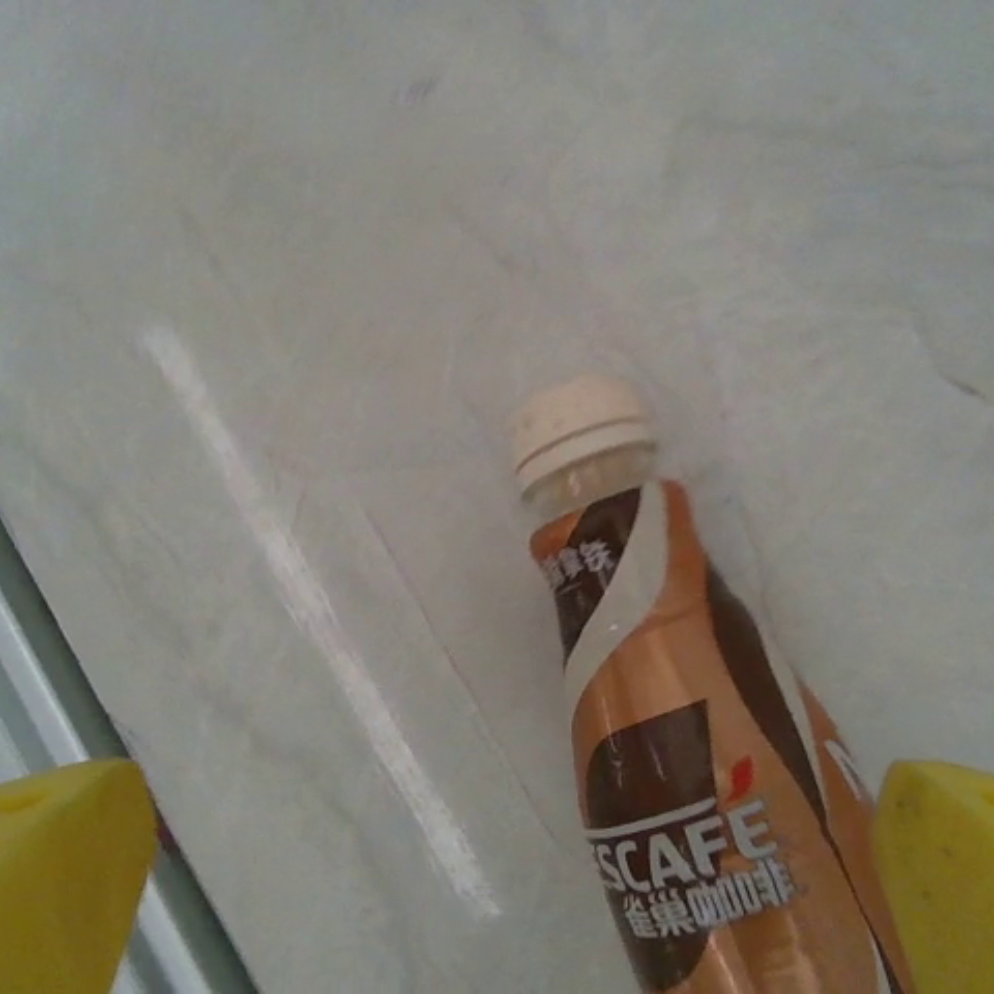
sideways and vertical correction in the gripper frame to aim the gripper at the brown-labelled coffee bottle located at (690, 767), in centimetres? Right: 3.3cm / down: 3.8cm
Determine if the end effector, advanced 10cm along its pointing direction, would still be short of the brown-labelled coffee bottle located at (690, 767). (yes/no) No
